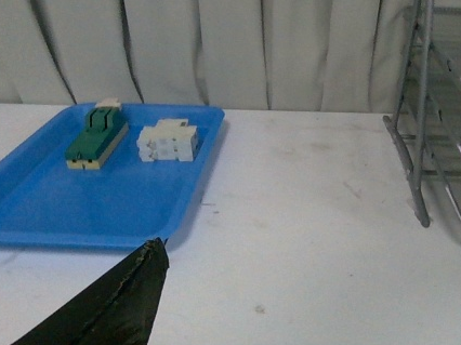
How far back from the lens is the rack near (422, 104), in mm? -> Its depth is about 501 millimetres.
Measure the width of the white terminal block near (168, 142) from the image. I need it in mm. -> 84 millimetres, roughly.
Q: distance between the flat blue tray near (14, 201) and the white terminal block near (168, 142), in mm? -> That's roughly 200 millimetres.
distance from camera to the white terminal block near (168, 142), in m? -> That's 0.606 metres.
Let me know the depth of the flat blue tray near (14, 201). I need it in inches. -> The depth is 20.8 inches.
